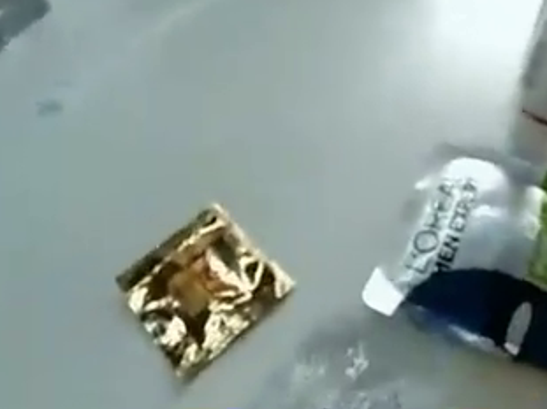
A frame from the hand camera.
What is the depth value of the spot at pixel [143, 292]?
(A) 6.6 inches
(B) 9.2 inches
A
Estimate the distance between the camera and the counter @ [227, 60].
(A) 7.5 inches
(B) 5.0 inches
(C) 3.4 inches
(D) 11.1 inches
D
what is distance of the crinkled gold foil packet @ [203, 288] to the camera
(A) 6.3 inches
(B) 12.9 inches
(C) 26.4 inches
A
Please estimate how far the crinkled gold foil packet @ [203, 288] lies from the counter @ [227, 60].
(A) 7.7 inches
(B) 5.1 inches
A
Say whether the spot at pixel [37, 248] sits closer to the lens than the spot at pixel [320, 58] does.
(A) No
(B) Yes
B
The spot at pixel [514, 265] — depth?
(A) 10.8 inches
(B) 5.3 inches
B
